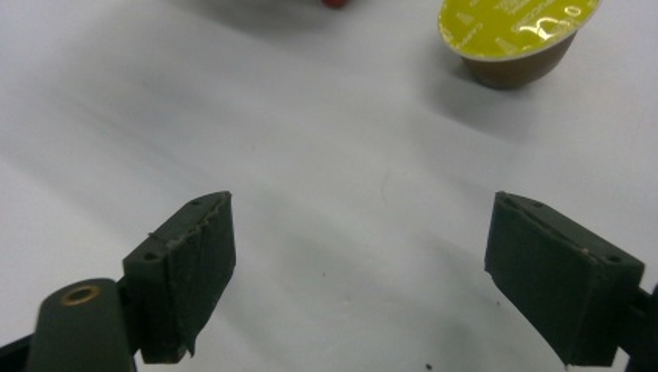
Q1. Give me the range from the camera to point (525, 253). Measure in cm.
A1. 7.7

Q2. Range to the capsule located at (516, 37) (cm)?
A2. 11.4

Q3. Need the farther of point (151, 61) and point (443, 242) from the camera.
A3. point (151, 61)

